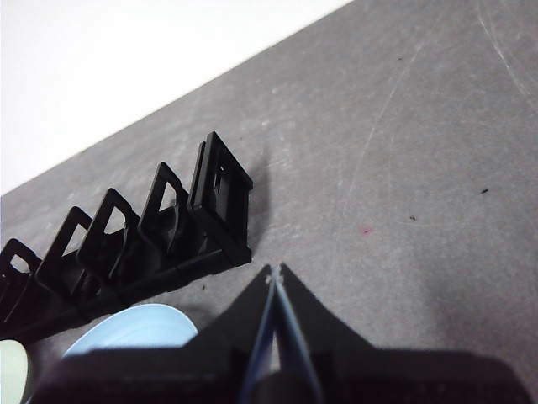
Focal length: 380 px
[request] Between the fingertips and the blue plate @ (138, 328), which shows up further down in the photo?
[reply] In the photo, the blue plate @ (138, 328) appears further down.
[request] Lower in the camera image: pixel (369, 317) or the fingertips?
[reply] Pixel (369, 317) is lower in the camera image.
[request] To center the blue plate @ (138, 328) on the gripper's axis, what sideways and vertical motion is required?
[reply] The sideways and vertical offset from the gripper's axis to the blue plate @ (138, 328) is 124 millimeters left and 161 millimeters down.
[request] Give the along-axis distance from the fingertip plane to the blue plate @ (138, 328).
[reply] The forward offset of the blue plate @ (138, 328) from the gripper's fingertips along the tool axis is 165 millimeters.
